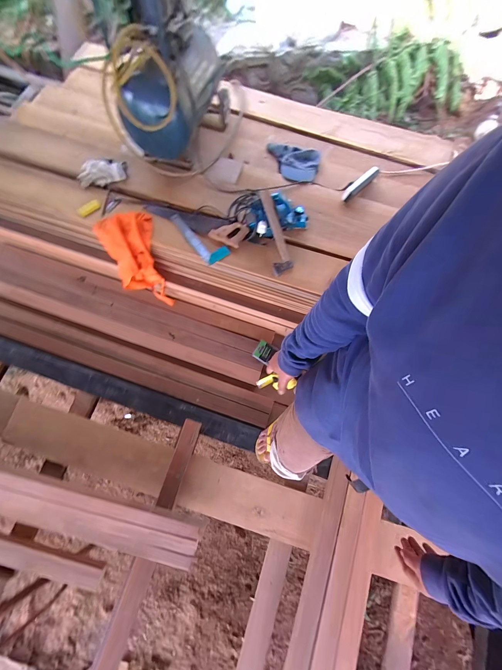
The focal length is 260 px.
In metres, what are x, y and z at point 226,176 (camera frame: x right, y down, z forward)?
(-0.119, -0.781, 1.283)

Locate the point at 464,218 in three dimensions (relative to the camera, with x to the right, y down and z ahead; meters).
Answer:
(0.134, -0.073, 0.163)

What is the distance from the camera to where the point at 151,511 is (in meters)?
0.96

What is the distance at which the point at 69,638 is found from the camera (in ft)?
5.51

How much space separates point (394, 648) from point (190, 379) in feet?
4.29

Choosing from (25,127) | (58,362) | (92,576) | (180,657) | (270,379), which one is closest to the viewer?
(270,379)

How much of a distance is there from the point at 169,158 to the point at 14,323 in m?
1.15

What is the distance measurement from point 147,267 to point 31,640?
2.39 meters

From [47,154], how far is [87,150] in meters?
0.24

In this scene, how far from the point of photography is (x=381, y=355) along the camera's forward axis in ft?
0.79

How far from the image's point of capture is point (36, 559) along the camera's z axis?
3.224 feet

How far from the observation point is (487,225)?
155 millimetres

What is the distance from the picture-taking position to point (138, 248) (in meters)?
1.15

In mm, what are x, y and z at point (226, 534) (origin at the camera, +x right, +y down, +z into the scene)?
(-172, 1401, 1828)

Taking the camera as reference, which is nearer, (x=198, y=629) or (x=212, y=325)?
(x=212, y=325)

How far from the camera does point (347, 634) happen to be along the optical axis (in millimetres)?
947

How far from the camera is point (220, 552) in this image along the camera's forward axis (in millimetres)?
1782

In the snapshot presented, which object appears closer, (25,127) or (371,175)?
(371,175)

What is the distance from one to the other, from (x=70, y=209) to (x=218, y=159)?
75.8 cm

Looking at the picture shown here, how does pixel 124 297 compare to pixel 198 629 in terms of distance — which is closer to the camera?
pixel 124 297

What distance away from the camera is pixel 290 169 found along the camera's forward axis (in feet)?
4.26

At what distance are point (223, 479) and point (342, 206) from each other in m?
1.32

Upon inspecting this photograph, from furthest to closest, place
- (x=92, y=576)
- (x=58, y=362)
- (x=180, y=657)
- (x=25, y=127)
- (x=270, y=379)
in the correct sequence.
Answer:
1. (x=180, y=657)
2. (x=25, y=127)
3. (x=58, y=362)
4. (x=92, y=576)
5. (x=270, y=379)
